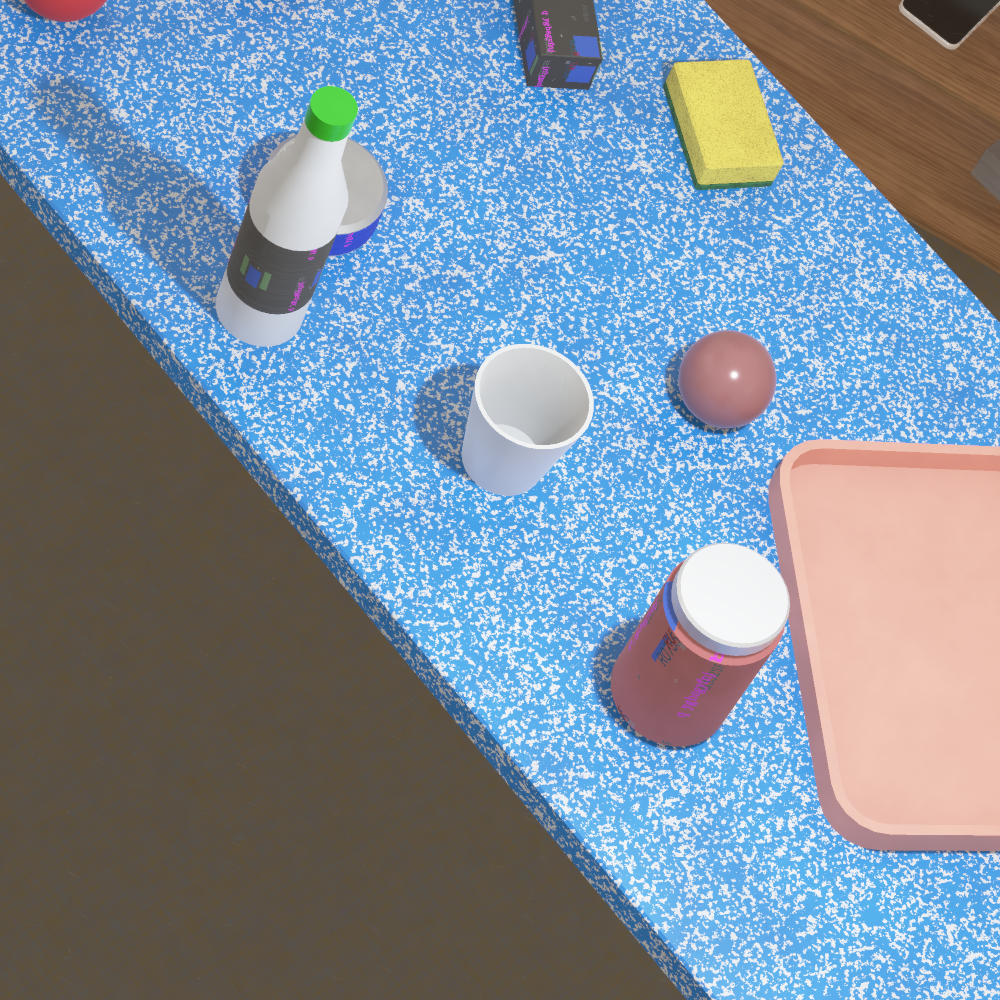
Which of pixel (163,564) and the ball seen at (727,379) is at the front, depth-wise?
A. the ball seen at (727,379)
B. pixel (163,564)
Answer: A.
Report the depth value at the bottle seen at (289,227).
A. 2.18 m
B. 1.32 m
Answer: A.
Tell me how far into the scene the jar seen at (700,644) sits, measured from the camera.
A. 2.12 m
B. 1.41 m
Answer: A.
